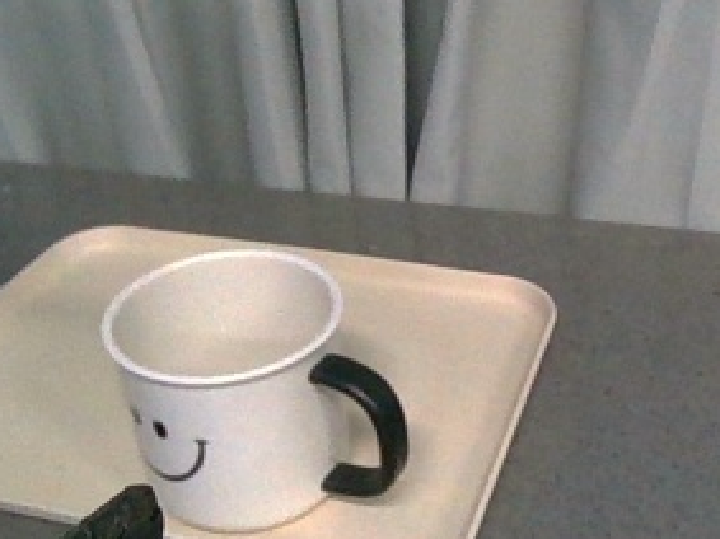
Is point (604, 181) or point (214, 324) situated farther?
point (604, 181)

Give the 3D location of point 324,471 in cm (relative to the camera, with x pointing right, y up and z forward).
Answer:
(-1.4, -8.7, 44.0)

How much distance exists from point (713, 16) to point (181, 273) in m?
0.31

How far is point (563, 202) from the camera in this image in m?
0.66

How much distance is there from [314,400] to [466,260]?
8.97 inches

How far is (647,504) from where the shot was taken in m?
0.42

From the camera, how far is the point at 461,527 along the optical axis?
42.1 centimetres

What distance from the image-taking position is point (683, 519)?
1.356ft

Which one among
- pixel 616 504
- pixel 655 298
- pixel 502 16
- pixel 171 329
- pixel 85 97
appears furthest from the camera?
pixel 85 97

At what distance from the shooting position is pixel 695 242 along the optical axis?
24.23 inches

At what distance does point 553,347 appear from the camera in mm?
532

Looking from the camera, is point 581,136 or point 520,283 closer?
point 520,283

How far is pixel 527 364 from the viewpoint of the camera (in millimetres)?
517

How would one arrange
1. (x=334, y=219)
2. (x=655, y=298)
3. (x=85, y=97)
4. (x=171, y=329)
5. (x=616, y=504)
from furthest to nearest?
(x=85, y=97), (x=334, y=219), (x=655, y=298), (x=171, y=329), (x=616, y=504)

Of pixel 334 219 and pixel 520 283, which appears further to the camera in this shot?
pixel 334 219

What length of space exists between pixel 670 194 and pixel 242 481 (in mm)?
332

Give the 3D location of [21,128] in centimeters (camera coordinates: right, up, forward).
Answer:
(-24.5, 10.3, 78.8)

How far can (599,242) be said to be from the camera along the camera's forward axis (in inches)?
24.62

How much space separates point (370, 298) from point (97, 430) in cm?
16.7

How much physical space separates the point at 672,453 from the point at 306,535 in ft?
0.55

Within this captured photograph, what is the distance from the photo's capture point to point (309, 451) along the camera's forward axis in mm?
426

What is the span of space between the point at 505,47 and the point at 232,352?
0.26 m

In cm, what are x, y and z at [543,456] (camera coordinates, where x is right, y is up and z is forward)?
(8.4, -8.6, 45.6)
